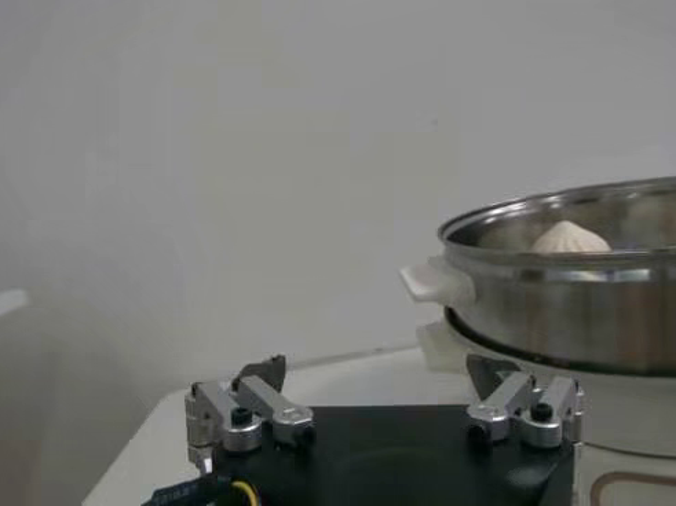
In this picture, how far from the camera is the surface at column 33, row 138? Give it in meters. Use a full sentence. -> Along the camera's viewing axis, the surface at column 33, row 138 is 0.639 m out.
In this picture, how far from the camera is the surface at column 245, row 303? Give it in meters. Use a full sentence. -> Along the camera's viewing axis, the surface at column 245, row 303 is 0.690 m out.
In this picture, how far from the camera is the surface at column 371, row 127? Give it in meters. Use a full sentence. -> Along the camera's viewing axis, the surface at column 371, row 127 is 0.636 m out.
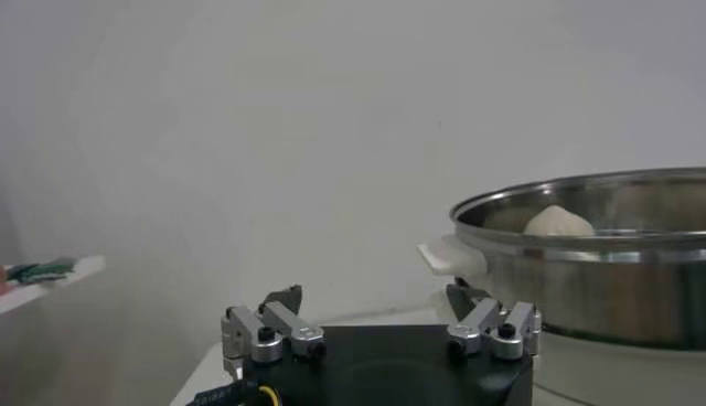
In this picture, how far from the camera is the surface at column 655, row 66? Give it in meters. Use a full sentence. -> Along the camera's viewing axis, the surface at column 655, row 66 is 0.613 m out.
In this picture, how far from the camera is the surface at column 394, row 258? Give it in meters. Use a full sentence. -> Along the camera's viewing axis, the surface at column 394, row 258 is 0.668 m out.
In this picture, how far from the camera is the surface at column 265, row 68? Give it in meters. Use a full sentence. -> Along the camera's viewing axis, the surface at column 265, row 68 is 0.610 m out.
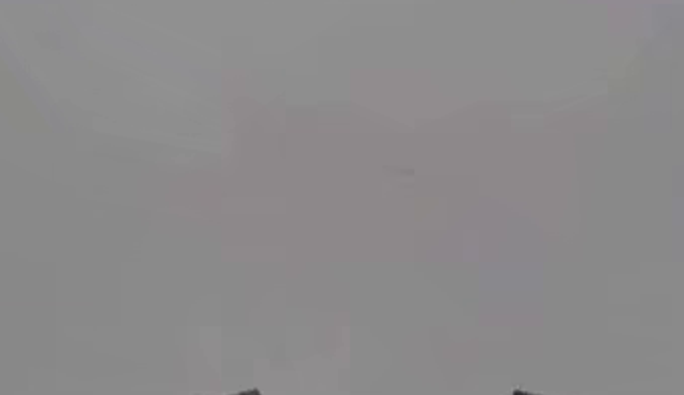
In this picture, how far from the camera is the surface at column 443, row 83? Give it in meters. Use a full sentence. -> Along the camera's viewing axis, the surface at column 443, row 83 is 0.446 m out.
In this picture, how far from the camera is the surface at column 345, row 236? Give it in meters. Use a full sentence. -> Along the camera's viewing axis, the surface at column 345, row 236 is 0.461 m out.
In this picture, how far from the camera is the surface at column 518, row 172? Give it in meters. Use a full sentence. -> Along the camera's viewing axis, the surface at column 518, row 172 is 0.420 m out.
